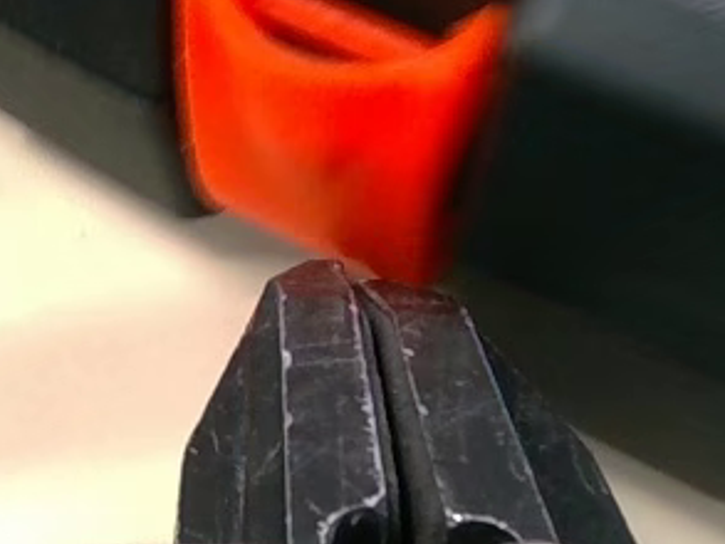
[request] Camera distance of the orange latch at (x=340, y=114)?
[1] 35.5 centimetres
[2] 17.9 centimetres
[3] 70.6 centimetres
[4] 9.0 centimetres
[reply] 4
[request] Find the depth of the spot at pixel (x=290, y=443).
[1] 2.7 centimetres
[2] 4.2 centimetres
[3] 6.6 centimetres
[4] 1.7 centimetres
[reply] 3
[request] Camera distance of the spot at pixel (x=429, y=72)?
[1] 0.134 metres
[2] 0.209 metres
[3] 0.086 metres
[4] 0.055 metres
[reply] 3
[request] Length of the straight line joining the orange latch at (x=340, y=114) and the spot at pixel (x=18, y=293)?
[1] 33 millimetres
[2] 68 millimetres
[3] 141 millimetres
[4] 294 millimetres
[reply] 2
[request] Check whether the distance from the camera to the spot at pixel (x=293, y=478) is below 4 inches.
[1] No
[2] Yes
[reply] 2
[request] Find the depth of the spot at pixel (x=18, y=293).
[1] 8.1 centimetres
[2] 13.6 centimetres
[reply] 2
